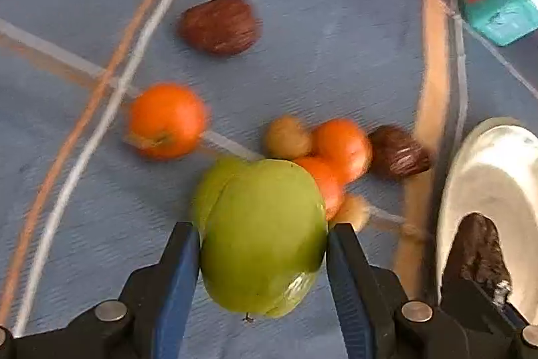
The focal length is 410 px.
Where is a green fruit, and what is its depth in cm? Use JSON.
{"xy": [261, 243], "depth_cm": 10.8}
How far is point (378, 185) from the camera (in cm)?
25.3
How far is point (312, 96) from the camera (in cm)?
25.2
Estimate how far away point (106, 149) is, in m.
0.190
